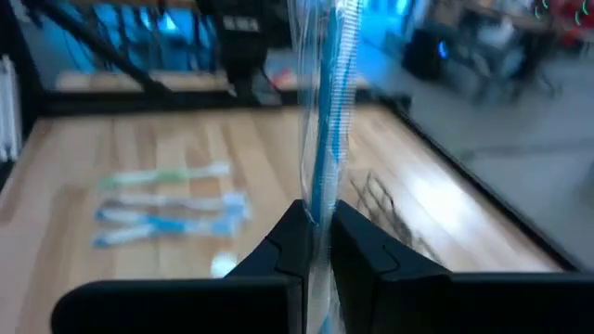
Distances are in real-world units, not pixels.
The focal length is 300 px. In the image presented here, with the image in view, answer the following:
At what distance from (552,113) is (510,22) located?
1025mm

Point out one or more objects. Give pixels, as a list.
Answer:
- wrapped blue toothbrush (324,110)

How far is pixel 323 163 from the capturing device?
0.091 m

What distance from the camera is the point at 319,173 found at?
0.092 metres

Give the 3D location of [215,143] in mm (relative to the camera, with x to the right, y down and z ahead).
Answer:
(-140, -39, 536)

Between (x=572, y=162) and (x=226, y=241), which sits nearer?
(x=226, y=241)

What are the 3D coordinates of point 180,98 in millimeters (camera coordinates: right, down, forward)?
(-225, -130, 594)

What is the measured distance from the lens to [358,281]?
7.1 cm

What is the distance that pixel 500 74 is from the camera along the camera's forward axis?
10.103 ft

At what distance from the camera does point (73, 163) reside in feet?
1.450

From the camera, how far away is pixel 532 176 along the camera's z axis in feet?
7.078

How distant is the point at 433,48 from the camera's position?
119.33 inches

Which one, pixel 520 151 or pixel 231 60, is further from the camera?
pixel 520 151

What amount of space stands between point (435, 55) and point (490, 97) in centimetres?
75.3

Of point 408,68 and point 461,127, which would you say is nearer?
point 461,127

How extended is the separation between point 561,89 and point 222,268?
4.058 meters

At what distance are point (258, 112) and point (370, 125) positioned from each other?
24.9 centimetres

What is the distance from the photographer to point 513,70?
303.9 centimetres
